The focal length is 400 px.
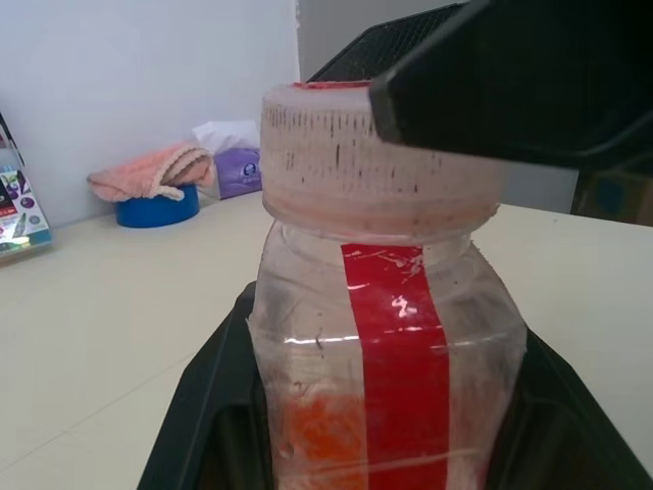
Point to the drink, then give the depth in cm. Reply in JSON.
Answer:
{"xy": [321, 434], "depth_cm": 6.0}

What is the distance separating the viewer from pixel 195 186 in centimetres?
60.0

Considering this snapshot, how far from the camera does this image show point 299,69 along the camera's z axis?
33.78 inches

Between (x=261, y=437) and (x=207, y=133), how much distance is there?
0.675m

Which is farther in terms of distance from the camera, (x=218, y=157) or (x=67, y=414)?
(x=218, y=157)

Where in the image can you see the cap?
(372,153)

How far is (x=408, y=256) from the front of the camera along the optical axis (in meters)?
0.060

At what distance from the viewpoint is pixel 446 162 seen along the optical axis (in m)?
0.060

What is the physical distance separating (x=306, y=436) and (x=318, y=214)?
0.110 ft

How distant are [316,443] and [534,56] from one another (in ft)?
0.202

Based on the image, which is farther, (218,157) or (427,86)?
(218,157)

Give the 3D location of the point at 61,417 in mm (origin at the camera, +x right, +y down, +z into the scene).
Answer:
(-164, 105, 246)

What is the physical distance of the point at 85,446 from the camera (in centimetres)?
22.6

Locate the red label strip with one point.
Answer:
[398,348]

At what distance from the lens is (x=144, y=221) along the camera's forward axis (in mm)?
552

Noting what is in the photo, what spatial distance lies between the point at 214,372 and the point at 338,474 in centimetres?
2.5

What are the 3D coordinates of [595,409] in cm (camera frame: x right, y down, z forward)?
(4.1, 2.5, 6.1)

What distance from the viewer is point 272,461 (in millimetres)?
64

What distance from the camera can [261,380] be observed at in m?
0.061

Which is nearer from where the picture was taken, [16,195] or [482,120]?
[482,120]
